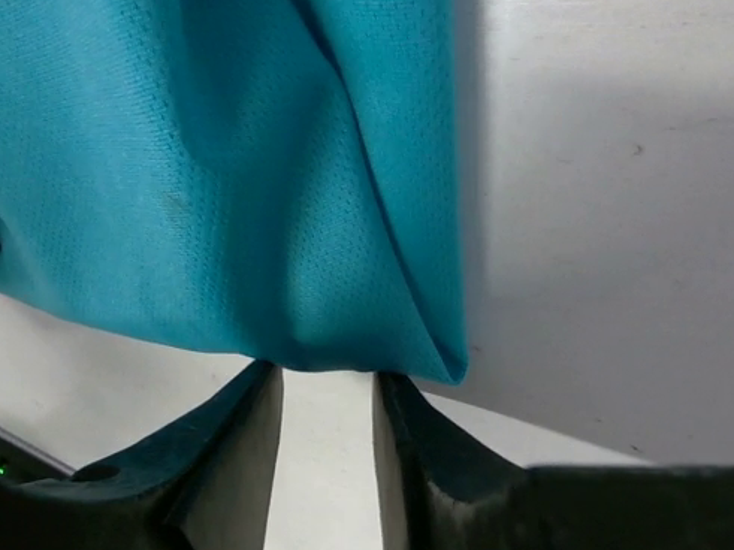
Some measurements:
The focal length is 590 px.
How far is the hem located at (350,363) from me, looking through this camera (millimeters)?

Somewhere near 131 millimeters.

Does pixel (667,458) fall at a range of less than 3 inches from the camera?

No.

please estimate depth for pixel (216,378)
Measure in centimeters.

I'd say 20 centimeters.

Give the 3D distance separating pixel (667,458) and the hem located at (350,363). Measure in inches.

Looks like 3 inches.

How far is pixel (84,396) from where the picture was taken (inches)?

Somewhere near 11 inches.

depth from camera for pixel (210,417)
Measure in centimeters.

I'd estimate 10 centimeters.

